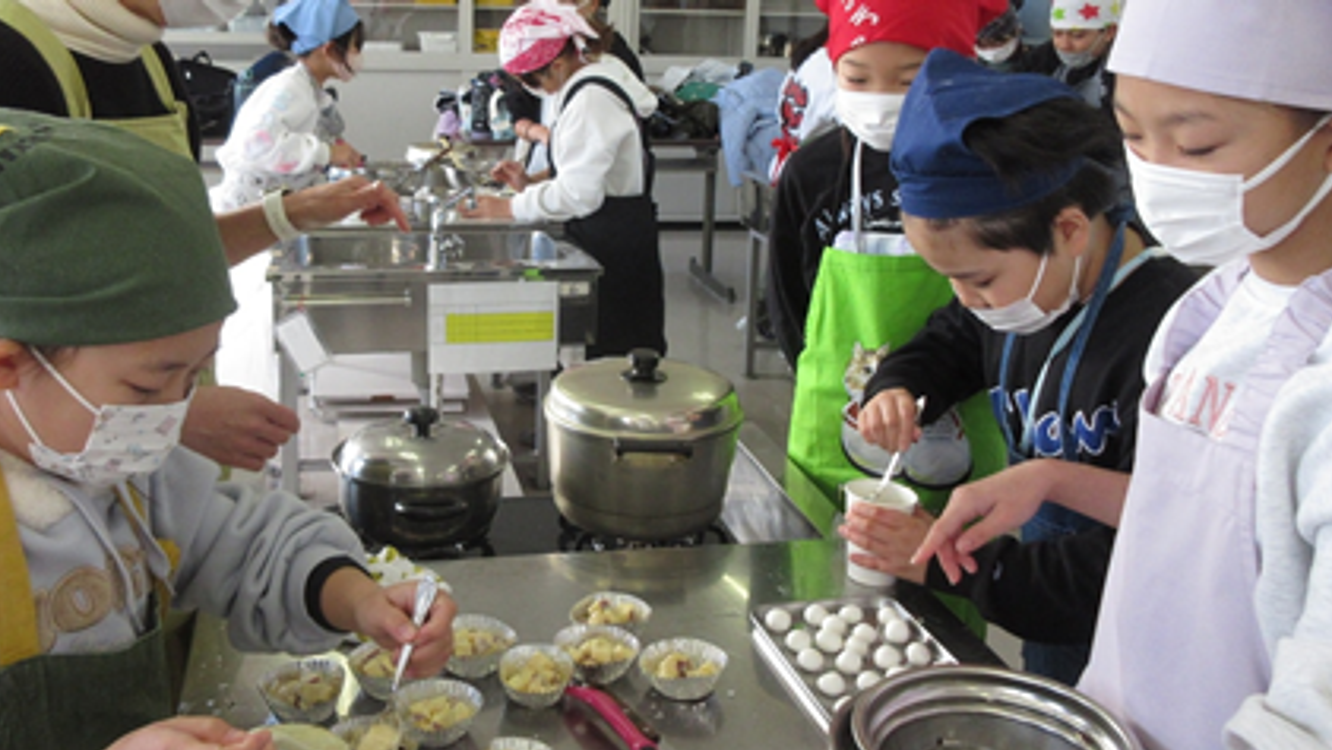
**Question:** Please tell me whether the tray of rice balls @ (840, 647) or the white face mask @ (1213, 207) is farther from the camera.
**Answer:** The tray of rice balls.

